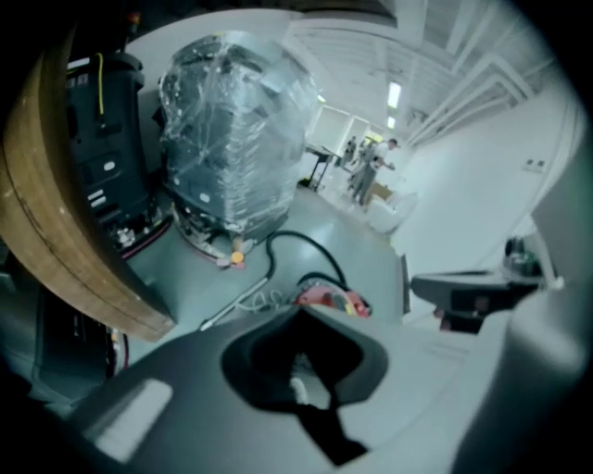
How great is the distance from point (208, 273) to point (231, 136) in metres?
0.676

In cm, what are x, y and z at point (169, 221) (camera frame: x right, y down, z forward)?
(-86.1, -11.1, 74.4)

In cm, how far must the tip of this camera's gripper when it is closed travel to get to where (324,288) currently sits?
32.0

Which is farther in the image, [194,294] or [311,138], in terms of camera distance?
[311,138]

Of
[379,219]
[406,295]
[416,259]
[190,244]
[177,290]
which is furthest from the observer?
[379,219]

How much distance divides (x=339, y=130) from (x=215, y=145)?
6120 mm

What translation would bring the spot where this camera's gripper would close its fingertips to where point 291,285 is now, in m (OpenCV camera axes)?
(-0.041, 0.236, 0.710)

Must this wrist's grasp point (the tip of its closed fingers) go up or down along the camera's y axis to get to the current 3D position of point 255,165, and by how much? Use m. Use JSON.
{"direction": "up", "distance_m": 0.340}

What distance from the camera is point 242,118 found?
0.343 metres

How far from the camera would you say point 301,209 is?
1480mm

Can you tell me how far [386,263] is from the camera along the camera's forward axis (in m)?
1.347

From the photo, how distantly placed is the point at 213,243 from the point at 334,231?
109.2 cm

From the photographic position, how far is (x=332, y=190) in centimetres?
302.8

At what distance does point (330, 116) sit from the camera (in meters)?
4.455

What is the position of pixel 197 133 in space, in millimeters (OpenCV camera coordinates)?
(-348, -368, 360)

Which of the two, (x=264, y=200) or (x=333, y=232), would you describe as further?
(x=333, y=232)

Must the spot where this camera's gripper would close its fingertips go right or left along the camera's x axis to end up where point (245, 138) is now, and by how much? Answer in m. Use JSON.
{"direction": "left", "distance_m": 0.181}

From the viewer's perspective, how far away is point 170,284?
558 mm

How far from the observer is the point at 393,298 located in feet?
3.279

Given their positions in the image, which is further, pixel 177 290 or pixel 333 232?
pixel 333 232

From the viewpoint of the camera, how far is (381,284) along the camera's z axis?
3.501 ft

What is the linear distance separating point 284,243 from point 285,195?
0.361m

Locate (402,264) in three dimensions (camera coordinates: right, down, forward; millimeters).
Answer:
(1235, 308, 1390)

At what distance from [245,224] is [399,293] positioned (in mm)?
1421

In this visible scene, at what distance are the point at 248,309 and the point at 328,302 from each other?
462 millimetres

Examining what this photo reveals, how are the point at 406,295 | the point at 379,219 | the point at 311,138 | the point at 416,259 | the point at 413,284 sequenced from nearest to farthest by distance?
the point at 413,284 → the point at 406,295 → the point at 416,259 → the point at 379,219 → the point at 311,138

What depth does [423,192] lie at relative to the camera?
1.813m
